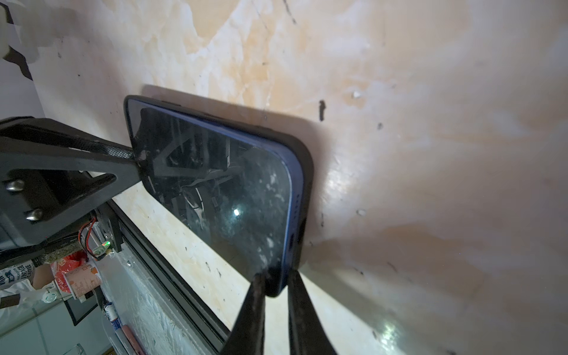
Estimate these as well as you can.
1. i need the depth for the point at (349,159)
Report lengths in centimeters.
around 7.2 cm
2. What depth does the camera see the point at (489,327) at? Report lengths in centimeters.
around 6.1 cm
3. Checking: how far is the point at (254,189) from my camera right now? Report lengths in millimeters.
around 82 mm
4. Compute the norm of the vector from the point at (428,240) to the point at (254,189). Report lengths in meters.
around 0.062 m
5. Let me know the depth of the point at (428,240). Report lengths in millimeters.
around 64 mm
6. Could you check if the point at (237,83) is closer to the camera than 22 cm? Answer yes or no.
yes
